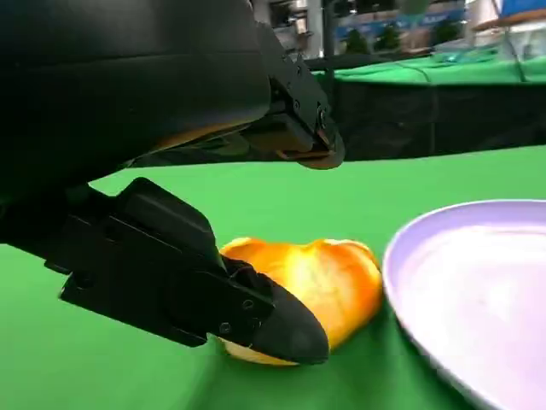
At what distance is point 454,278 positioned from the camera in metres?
0.202

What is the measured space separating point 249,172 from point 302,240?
0.813ft

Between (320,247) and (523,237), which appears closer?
(320,247)

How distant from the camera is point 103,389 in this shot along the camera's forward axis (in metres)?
0.166

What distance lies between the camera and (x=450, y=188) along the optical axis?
0.344m

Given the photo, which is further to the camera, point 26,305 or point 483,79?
point 483,79

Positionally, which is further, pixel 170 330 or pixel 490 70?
pixel 490 70

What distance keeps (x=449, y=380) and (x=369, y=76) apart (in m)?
0.732

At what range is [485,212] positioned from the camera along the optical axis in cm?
24.0

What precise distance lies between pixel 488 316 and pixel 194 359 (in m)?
0.156

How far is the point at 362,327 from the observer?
0.181 m

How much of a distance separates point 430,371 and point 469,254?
10.0 cm

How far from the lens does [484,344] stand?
15.7 centimetres

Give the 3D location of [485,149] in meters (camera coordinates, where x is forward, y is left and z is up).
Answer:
(0.756, -0.470, 0.129)

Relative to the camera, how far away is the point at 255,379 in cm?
16.0

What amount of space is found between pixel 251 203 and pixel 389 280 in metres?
0.226

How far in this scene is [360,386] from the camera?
0.488 feet

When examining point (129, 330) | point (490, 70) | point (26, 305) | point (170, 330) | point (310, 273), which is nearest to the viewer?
point (170, 330)

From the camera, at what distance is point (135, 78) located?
6.1 cm

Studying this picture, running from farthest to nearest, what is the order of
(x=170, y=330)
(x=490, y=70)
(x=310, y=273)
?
(x=490, y=70) > (x=310, y=273) > (x=170, y=330)

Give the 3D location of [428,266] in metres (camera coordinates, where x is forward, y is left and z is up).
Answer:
(0.213, -0.096, -0.039)

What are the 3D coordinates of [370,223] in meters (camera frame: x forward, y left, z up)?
(0.297, -0.082, -0.015)

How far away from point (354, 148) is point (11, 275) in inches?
27.50
